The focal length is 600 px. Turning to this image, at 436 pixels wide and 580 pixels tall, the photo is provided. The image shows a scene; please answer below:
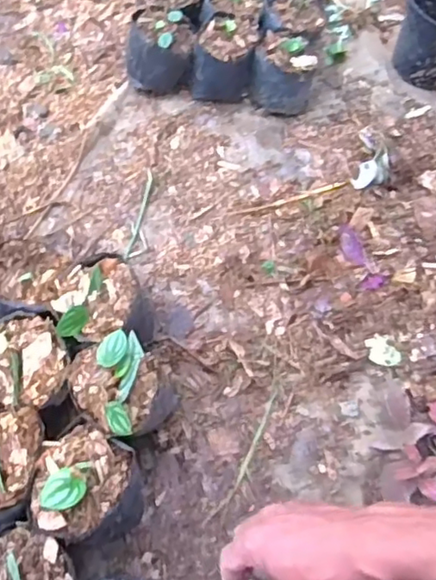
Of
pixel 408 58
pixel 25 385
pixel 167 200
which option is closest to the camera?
pixel 25 385

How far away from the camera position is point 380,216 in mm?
818

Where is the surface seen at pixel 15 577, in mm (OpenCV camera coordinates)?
(-170, 237, 531)

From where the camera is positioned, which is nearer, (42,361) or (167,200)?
(42,361)

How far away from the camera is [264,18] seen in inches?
34.02

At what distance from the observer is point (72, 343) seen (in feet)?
2.136

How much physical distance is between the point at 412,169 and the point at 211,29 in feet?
1.143

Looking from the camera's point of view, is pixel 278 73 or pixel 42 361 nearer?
pixel 42 361

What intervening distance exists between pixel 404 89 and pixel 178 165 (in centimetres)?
40.1

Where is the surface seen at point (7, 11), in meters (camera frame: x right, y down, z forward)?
(-0.362, -0.478, 0.957)

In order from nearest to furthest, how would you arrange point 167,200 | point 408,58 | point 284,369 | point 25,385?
point 25,385
point 284,369
point 167,200
point 408,58

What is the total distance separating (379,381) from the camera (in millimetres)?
725

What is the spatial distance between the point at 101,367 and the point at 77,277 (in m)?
0.105

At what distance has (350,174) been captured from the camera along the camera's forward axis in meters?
0.855

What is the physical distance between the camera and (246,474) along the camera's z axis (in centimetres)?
66.9

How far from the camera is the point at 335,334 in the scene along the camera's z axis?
749mm

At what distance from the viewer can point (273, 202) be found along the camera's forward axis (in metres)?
0.836

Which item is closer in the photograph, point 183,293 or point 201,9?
point 183,293

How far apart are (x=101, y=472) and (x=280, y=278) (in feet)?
1.079

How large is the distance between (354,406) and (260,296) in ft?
0.545

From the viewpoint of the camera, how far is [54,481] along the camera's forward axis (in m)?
0.552

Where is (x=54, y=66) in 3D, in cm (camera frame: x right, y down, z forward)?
(-26.4, -36.2, 91.9)

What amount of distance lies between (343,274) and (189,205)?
0.223m
